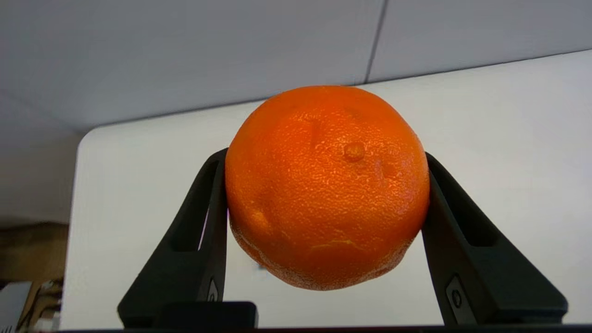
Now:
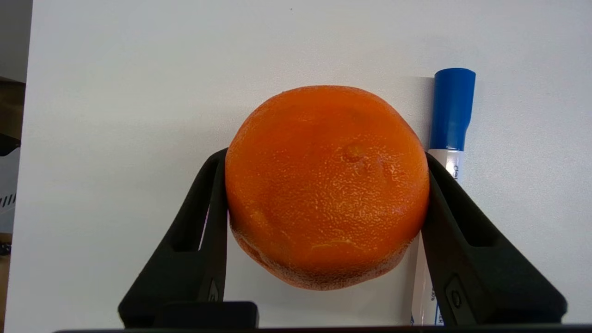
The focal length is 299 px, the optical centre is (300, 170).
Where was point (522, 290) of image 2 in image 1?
on the gripper
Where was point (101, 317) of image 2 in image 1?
[113, 295]
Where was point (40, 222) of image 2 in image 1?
[80, 255]
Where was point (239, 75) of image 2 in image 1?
[170, 167]
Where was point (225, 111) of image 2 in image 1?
[166, 183]
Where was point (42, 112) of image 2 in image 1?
[80, 203]
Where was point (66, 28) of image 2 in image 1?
[91, 165]
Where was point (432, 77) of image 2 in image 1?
hidden
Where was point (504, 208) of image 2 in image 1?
hidden
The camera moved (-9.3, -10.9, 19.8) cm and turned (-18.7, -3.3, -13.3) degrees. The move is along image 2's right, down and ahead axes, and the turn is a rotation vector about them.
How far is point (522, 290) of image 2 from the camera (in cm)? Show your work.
Match in image 1: it moves with the camera, so can't triangulate
Estimated depth ≈ 6.6 cm
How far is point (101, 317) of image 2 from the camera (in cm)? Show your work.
Match in image 1: (113, 295)
Lens distortion: small
With the camera's turn undone = (113, 295) rotated by (18.7, 3.3, 13.3) degrees = (135, 150)
Disparity in y = 150 - 317 = -167 px
Pixels from centre = 150 - 170 = -20 px
Depth = (focal length × move down - pixels from centre × move ahead) / disparity = (299 × (-10.9) - (-20) × 19.8) / (-167) = (-3259.1 - (-396)) / (-167) = -2863.1 / (-167) = 17.1 cm
